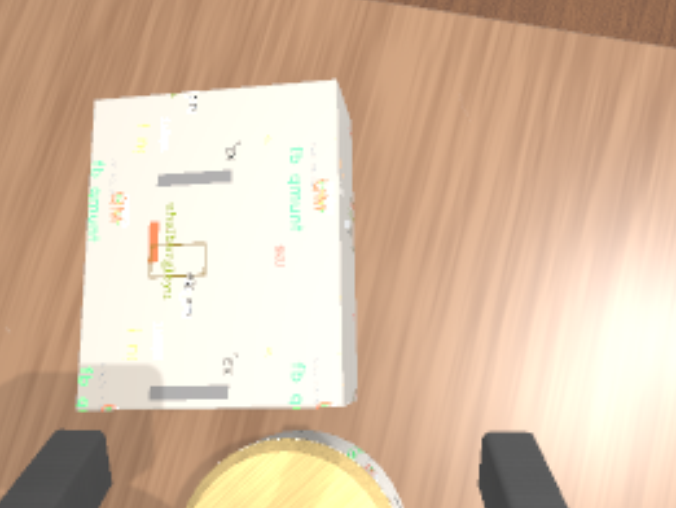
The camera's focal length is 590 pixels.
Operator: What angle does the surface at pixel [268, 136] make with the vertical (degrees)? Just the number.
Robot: 90
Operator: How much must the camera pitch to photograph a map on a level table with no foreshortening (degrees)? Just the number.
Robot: 14
